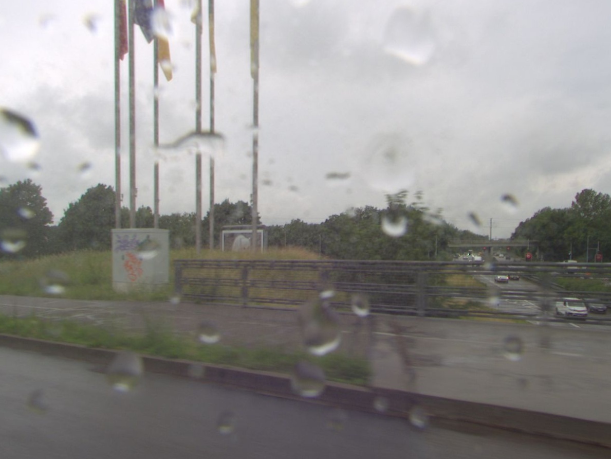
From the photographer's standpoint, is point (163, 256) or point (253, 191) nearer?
point (163, 256)

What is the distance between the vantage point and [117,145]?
95.1ft

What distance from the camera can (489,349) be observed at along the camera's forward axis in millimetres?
6708

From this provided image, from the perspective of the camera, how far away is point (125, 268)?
16.6 meters

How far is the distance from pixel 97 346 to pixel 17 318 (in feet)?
9.29

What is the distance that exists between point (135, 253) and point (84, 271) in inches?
154

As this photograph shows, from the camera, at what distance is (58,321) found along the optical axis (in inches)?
359

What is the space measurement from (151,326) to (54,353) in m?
1.64

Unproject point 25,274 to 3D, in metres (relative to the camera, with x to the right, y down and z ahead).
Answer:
(-12.51, 1.92, 22.55)

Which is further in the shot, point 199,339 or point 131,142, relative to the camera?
point 131,142

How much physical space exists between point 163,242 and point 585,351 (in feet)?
41.2

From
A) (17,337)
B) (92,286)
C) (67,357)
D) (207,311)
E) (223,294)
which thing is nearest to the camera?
(67,357)

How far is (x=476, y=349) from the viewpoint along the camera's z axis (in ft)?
22.3

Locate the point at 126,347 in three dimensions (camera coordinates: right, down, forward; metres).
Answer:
(-2.70, 1.71, 7.57)

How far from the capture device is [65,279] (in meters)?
18.8

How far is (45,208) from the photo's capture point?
7190cm

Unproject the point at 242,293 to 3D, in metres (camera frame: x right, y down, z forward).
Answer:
(-1.50, 1.47, 11.95)

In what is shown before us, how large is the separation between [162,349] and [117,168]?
24.0m

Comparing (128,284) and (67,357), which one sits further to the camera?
(128,284)

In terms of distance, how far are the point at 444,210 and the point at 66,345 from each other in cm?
963

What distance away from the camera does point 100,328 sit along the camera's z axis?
27.0 ft

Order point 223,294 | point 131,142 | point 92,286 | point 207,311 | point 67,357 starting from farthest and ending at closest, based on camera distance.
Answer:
point 131,142 > point 92,286 > point 223,294 > point 207,311 > point 67,357

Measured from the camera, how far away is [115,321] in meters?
8.05
